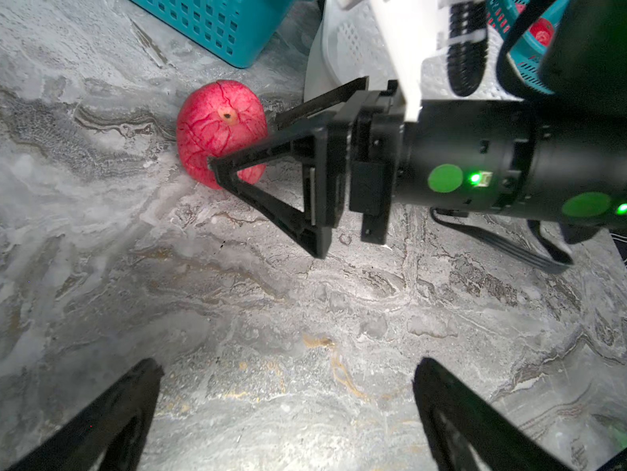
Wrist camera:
How far must the arm move sideways so the gripper is aligned with the round red apple seen at column 222, row 120 in millimetres? No need to be exact.

left 45 millimetres

In a straight line, how far is the teal basket seen at column 233, row 27 from the fingertips in millimetres? No need to be exact.

252 millimetres

Please report the distance between the lens and the round red apple seen at column 222, row 120. Use millimetres. No need to be exact.

179 millimetres

From the wrist camera's point of view, how high or low is the round red apple seen at column 222, row 120 relative to the gripper's aim in millimetres? No need to be exact.

up 66 millimetres

